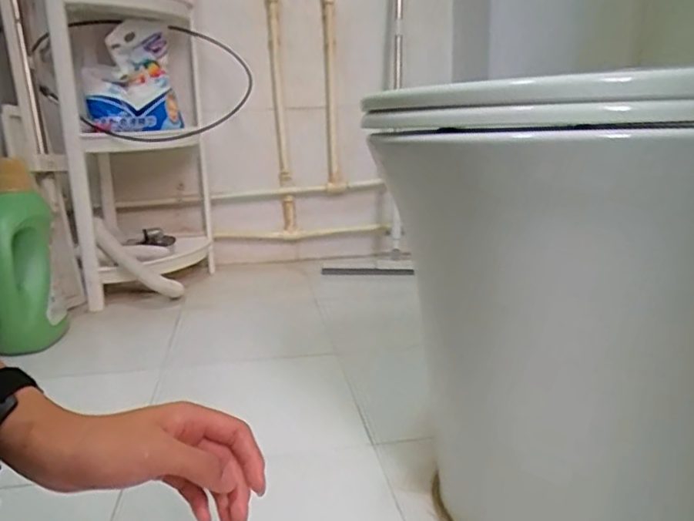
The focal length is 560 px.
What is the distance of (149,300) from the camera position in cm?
134.2

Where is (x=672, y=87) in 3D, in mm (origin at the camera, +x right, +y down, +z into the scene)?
(206, -110, 352)

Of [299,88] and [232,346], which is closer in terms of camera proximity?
[232,346]

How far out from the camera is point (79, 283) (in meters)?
1.34

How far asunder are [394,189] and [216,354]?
2.469 feet

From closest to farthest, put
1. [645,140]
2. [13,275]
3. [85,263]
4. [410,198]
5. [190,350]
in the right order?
[645,140] < [410,198] < [13,275] < [190,350] < [85,263]

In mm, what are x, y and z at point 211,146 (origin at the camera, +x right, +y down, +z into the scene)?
(-397, -333, 1627)

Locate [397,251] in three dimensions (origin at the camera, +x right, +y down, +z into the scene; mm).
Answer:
(139, -25, 1541)

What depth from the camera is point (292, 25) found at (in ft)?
5.39

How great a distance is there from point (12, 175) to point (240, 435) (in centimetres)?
93.1

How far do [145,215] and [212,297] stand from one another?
359 millimetres

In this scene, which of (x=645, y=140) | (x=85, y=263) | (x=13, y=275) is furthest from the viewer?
(x=85, y=263)

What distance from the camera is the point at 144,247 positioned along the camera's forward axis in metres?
1.37

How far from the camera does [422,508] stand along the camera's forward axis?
600 millimetres

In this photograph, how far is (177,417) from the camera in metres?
0.40

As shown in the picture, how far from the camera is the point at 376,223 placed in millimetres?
1695

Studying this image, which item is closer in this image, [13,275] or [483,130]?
[483,130]

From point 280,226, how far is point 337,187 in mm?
205

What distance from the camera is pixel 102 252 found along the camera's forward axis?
128.0 centimetres

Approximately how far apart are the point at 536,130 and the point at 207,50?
4.484 feet

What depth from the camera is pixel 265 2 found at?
1.52 m

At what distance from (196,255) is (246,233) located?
15.6 centimetres

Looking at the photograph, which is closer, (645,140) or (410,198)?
(645,140)
